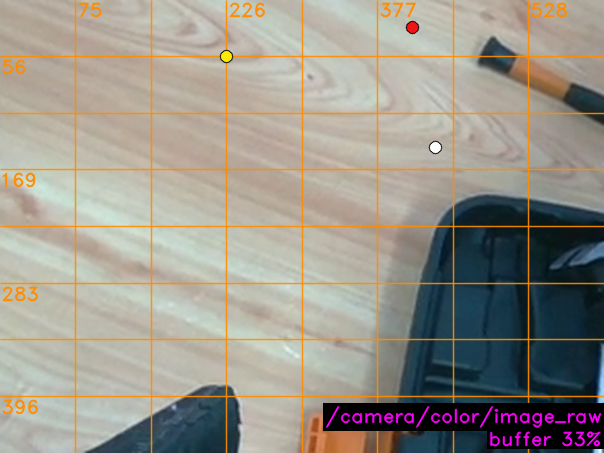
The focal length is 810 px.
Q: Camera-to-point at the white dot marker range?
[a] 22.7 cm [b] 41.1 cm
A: b
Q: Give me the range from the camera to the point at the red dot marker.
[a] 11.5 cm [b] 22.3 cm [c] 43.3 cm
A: c
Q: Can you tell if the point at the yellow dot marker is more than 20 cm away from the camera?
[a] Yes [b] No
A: a
